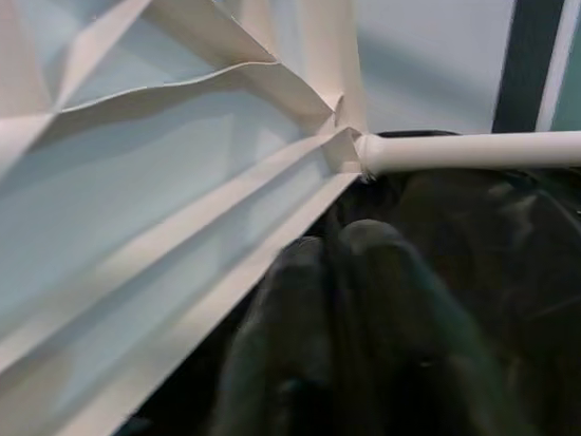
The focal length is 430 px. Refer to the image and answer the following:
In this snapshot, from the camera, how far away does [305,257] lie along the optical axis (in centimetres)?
7.8

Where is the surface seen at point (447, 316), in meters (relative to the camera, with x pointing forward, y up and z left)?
(0.063, -0.014, -0.023)

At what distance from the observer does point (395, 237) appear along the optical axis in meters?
0.083

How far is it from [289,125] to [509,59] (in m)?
0.470

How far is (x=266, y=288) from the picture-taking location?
73 millimetres

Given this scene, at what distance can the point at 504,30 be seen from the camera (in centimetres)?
55.2

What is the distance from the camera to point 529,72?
1.877ft

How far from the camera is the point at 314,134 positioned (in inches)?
10.28

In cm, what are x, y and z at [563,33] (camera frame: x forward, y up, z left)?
(55.0, 24.7, -36.5)

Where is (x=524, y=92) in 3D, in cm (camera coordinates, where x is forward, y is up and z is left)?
(58.3, 17.6, -32.8)

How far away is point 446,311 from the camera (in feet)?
0.208

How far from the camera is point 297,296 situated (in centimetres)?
6.9

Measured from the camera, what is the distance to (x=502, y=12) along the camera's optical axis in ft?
1.774
